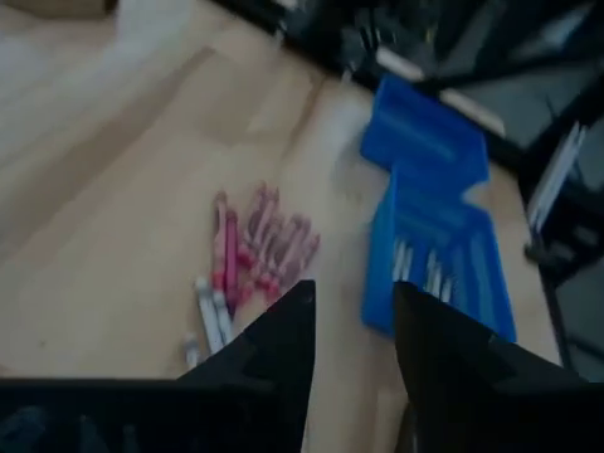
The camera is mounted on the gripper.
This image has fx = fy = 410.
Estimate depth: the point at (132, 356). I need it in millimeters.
237

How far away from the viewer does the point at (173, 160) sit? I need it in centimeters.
34.8

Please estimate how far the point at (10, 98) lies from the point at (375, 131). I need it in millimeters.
332

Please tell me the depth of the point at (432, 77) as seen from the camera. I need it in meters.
0.563

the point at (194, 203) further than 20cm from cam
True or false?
True.

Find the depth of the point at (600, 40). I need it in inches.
19.4

